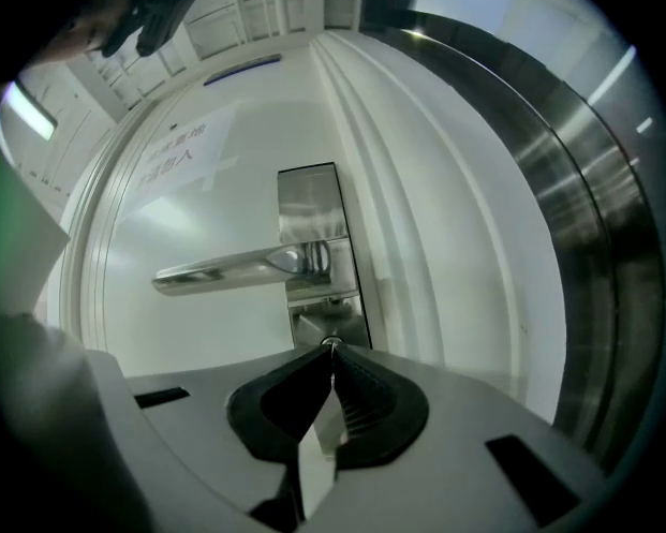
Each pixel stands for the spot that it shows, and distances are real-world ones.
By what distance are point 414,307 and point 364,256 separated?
0.07 m

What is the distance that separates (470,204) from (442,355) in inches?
5.05

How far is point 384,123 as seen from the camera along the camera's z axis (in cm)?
14.4

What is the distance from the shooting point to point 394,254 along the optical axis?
0.404 feet

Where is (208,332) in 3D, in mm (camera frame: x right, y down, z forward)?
(-137, 73, 145)

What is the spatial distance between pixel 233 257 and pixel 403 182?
0.15 metres

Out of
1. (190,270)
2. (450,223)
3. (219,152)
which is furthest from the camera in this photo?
(219,152)

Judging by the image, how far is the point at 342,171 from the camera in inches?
6.82

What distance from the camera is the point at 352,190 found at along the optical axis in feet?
0.55

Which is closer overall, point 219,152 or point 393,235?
point 393,235

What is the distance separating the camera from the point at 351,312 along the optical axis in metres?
0.13

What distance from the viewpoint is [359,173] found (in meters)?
0.15

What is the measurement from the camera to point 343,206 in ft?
0.54

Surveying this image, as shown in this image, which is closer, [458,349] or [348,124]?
[458,349]

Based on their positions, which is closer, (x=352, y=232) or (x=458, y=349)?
(x=458, y=349)

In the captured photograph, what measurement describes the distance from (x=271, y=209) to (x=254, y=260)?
0.346 ft

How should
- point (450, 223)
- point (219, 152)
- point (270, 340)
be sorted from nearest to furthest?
point (450, 223), point (270, 340), point (219, 152)

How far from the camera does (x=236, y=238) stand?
0.538ft

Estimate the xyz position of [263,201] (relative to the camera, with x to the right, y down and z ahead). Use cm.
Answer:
(-8.1, -7.6, 17.1)

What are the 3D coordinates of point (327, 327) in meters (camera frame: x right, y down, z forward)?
(-0.005, 0.052, 0.132)

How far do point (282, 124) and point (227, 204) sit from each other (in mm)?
153

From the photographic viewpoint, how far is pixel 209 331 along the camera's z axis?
145mm

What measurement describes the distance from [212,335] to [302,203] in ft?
0.57
